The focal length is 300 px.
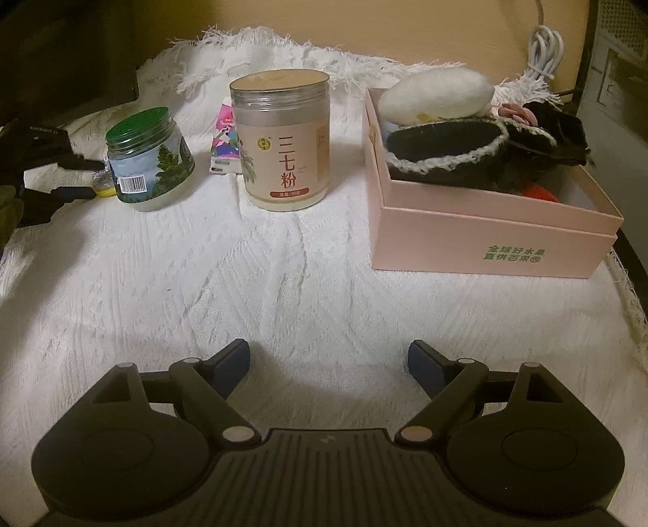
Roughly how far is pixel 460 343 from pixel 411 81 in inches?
6.30

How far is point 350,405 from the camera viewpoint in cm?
13.7

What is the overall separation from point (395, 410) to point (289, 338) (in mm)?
68

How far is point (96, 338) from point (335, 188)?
0.220m

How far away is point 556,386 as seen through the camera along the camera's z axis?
0.217 feet

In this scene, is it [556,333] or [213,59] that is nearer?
[556,333]

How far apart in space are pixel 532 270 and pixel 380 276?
4.57 inches

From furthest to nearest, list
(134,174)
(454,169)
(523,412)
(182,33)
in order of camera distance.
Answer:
1. (182,33)
2. (134,174)
3. (454,169)
4. (523,412)

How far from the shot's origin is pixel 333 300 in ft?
0.584

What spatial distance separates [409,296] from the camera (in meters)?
0.180

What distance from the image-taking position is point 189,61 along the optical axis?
0.960ft

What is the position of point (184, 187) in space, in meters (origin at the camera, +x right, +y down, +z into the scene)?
(-0.136, -0.079, 0.251)

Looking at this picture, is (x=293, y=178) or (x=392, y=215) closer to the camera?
(x=392, y=215)

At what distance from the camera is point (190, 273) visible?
191 mm

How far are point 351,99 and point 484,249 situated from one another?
0.858ft

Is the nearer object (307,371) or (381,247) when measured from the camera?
(307,371)

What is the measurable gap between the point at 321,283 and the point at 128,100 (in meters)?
0.321

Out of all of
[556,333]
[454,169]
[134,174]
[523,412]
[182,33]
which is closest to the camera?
[523,412]

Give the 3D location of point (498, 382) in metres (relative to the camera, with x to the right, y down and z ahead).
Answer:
(0.050, 0.033, 0.077)

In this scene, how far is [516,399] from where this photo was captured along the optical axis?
0.205 feet

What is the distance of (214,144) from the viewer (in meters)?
0.256

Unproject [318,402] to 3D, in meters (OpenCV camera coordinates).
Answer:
(-0.005, 0.063, 0.137)

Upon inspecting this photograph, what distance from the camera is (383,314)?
0.171 metres
